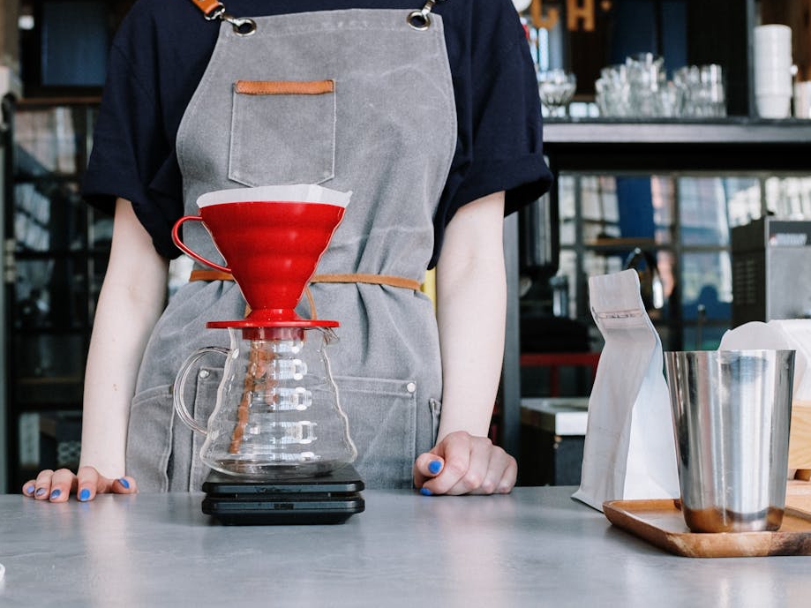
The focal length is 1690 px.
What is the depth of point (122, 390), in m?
1.835
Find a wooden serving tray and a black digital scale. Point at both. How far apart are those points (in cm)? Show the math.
Wooden serving tray: pixel (732, 544), depth: about 125.0 cm
Black digital scale: pixel (284, 498), depth: about 136.0 cm
Difference across the image: about 33.9 cm
Depth difference = 136.0 - 125.0 = 11.0 cm
Straight-line distance = sqrt(difference across the image^2 + depth difference^2) = sqrt(33.9^2 + 11.0^2) = 35.6 cm
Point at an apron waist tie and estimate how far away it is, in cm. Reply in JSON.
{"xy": [319, 280], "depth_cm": 178.8}
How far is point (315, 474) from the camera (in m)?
1.396
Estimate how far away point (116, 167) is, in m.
1.860
